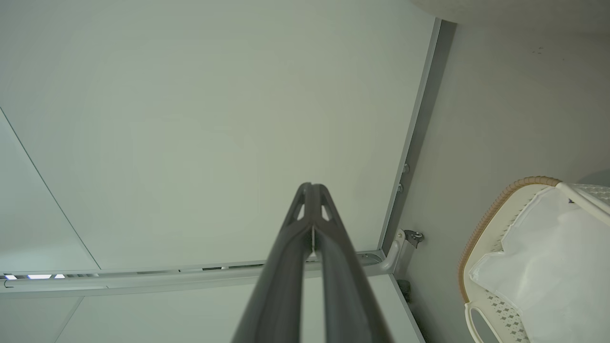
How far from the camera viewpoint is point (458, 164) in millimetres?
672

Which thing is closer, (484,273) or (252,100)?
(484,273)

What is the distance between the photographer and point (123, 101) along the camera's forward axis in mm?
608

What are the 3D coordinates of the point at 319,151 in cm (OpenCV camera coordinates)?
(4.4, -12.3, 77.9)

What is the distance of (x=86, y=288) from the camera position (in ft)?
2.864

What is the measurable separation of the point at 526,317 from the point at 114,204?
1139mm

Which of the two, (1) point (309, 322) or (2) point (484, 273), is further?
(1) point (309, 322)

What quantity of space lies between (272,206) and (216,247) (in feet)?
0.991

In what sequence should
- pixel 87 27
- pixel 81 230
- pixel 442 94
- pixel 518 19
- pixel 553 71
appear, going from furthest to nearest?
pixel 81 230 > pixel 442 94 > pixel 87 27 > pixel 553 71 > pixel 518 19

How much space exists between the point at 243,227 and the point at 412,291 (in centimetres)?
73.5

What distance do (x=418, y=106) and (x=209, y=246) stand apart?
0.915 metres

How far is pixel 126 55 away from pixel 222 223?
0.581 meters

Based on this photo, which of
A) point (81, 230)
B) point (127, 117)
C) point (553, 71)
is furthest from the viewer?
point (81, 230)

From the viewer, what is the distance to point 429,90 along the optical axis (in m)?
0.727

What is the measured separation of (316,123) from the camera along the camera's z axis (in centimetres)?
72.6

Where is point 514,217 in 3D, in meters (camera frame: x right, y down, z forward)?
(0.362, 0.051, 0.393)

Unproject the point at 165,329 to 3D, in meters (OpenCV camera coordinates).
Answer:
(-0.484, 0.486, 0.775)

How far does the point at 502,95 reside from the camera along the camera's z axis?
51.9 centimetres

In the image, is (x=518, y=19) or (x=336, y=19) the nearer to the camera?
(x=518, y=19)

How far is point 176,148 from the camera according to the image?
70.3 cm

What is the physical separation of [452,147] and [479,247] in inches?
14.21

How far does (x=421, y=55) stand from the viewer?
0.645 meters

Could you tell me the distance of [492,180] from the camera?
1.830 ft
